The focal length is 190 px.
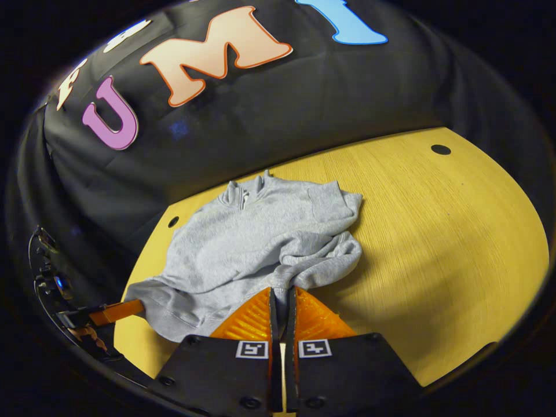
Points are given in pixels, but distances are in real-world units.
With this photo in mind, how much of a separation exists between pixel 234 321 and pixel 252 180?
495mm

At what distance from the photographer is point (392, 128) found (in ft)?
1.386

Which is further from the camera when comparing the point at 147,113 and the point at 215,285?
the point at 147,113

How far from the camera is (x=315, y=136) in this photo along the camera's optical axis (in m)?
0.479

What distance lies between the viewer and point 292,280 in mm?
147

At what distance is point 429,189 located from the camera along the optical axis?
26.3cm

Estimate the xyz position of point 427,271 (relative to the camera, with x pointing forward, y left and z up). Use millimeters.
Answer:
(174, -199, -95)

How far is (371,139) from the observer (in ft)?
1.543

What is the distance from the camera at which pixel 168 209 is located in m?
0.718

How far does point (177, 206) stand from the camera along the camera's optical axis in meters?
0.688

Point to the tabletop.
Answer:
(462, 231)

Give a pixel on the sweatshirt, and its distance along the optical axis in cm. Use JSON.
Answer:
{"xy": [253, 243], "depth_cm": 30.9}

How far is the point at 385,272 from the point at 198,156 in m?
0.604

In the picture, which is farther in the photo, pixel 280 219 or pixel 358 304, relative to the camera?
pixel 280 219

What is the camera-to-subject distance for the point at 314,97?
1.292 feet

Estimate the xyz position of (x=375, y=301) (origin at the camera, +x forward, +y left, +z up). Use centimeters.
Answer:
(18.4, -12.3, -13.3)

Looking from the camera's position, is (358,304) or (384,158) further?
(384,158)

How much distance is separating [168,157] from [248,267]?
0.519 metres

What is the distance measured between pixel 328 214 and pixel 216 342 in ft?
0.855
